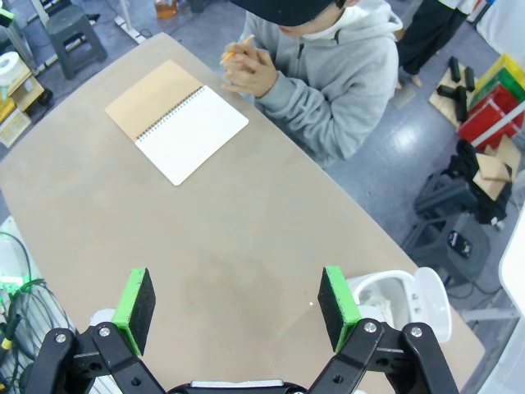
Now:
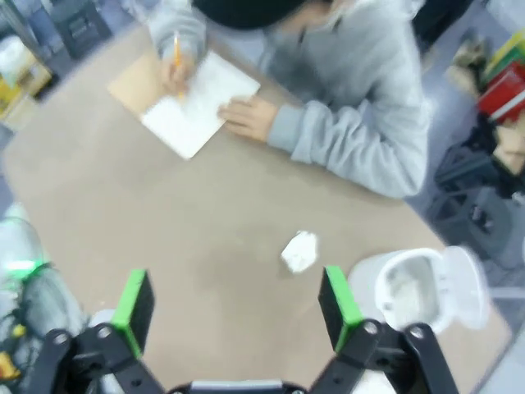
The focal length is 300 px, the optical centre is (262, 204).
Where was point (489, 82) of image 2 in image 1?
[469, 111]
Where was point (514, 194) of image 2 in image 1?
[494, 219]
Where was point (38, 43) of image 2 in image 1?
[33, 56]
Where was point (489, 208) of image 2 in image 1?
[467, 234]
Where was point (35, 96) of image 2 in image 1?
[27, 110]
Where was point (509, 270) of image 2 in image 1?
[490, 294]
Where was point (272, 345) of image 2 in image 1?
[255, 360]
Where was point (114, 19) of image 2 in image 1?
[109, 39]
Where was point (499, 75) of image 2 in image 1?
[479, 103]
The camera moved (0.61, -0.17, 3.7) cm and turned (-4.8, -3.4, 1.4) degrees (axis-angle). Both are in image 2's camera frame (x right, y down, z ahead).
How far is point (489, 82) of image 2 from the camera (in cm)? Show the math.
Match in image 1: (469, 111)
Lens distortion: too large to triangulate
Estimated depth ≈ 157.0 cm
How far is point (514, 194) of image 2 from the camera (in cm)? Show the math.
Match in image 1: (494, 219)
Lens distortion: too large to triangulate
Estimated depth ≈ 100.8 cm
